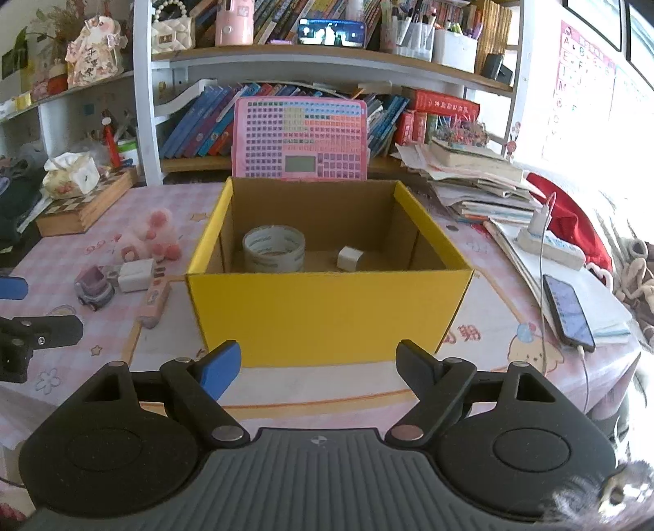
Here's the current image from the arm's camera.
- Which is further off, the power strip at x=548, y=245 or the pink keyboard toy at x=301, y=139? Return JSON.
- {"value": "pink keyboard toy"}
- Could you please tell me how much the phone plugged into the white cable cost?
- Can't tell from the photo.
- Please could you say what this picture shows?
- It shows a robot gripper facing an open yellow box on a busy desk with bookshelves behind it.
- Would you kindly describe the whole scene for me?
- A cluttered desk with a pink checked cloth holds an open yellow box with a roll of tape and a small white object inside. Around it are a pink toy keyboard, a pink plush toy, stacks of papers and a phone on a charging cable, with shelves of books behind. Black gripper parts are visible in the foreground.
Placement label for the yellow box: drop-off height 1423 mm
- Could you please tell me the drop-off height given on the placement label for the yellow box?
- The label gives a drop-off height of 1423 mm.
